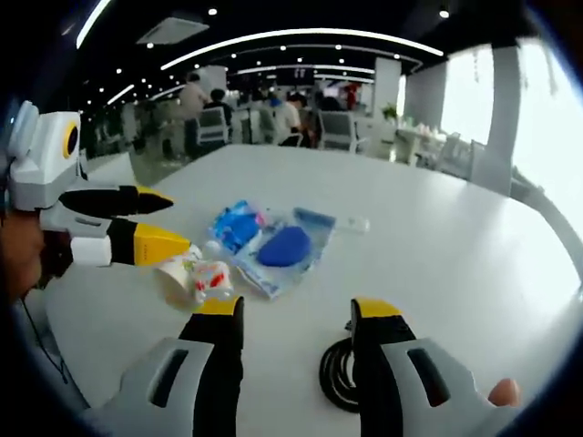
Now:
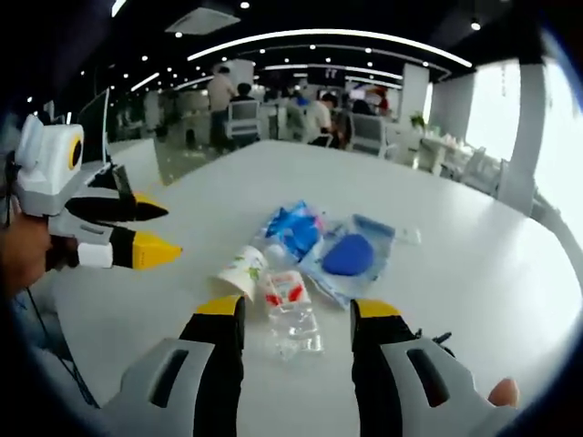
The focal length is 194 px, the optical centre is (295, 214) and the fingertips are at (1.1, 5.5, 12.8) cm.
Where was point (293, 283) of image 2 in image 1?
[216, 271]
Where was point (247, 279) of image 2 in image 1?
[181, 270]
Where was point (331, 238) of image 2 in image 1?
[269, 232]
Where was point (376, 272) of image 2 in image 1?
[310, 262]
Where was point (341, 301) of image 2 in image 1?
[267, 290]
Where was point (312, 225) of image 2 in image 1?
[253, 221]
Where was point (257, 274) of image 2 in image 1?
[192, 266]
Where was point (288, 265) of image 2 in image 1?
[220, 257]
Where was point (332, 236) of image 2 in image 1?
[271, 230]
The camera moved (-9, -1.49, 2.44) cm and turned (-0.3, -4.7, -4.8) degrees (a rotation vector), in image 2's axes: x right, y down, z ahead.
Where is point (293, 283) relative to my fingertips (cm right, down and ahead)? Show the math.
Match in image 1: (216, 271)
Lens distortion: too large to triangulate
Depth ≈ 22.2 cm
Right of the camera ≈ -0.2 cm
Down from the camera ≈ 8.3 cm
Offset = (right, down, depth) - fingertips = (-0.2, 8.3, 22.2) - (1.1, 5.5, 12.8) = (-1.3, 2.8, 9.4) cm
Between the fingers? no
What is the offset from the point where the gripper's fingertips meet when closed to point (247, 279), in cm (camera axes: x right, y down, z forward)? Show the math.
Match in image 1: (181, 270)
Lens distortion: too large to triangulate
Depth ≈ 21.9 cm
Right of the camera ≈ -5.8 cm
Down from the camera ≈ 7.8 cm
Offset = (right, down, depth) - fingertips = (-5.8, 7.8, 21.9) - (1.1, 5.5, 12.8) = (-6.9, 2.3, 9.1) cm
Between the fingers? no
